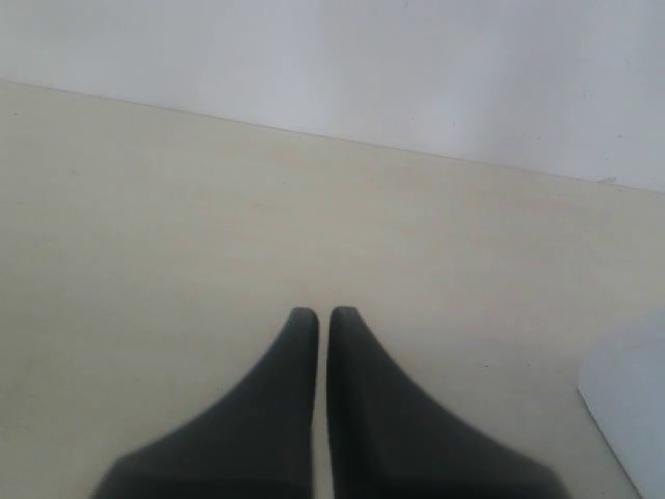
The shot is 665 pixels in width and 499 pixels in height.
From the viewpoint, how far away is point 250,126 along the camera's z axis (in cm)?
67.8

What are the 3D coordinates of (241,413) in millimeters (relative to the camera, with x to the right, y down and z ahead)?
(-12, 25, 70)

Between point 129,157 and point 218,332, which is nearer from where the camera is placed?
point 218,332

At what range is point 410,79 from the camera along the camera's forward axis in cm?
63.4

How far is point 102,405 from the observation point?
305mm

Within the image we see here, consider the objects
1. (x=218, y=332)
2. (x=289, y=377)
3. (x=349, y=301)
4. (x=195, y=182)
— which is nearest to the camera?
(x=289, y=377)

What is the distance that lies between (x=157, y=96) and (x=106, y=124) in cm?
8.7

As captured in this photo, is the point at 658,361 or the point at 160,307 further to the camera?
the point at 160,307

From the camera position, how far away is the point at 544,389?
369 mm

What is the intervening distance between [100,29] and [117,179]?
0.23m

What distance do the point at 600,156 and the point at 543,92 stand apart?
0.12 m

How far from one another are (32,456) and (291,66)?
1.630ft

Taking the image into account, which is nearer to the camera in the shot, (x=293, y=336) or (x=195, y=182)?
(x=293, y=336)

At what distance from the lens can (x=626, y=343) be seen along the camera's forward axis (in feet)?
1.07

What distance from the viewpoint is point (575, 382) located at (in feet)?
1.24

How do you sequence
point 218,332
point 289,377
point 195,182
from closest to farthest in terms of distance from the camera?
point 289,377 → point 218,332 → point 195,182

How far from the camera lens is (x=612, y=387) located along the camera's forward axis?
1.086 feet

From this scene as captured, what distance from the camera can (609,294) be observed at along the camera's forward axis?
0.48 meters

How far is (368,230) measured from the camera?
1.668 feet

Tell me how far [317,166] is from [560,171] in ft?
1.09

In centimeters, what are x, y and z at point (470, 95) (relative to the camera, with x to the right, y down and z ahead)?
(17.4, -16.3, 64.0)

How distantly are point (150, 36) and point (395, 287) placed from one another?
1.445 feet

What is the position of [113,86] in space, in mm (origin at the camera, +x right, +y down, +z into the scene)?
(-283, -182, 673)
